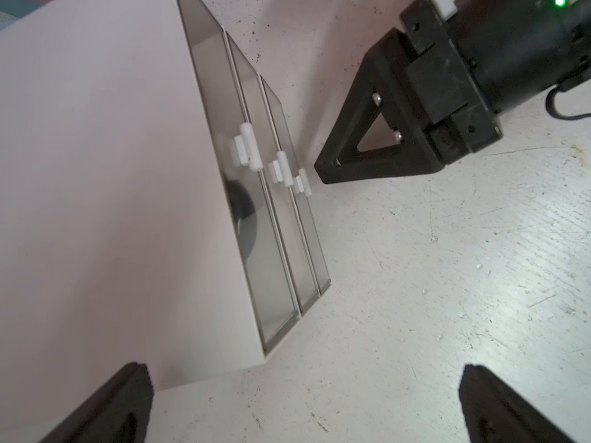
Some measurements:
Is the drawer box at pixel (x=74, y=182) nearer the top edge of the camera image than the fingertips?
Yes.
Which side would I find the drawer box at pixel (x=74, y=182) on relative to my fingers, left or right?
Left.
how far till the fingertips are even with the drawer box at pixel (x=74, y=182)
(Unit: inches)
2.2 in.
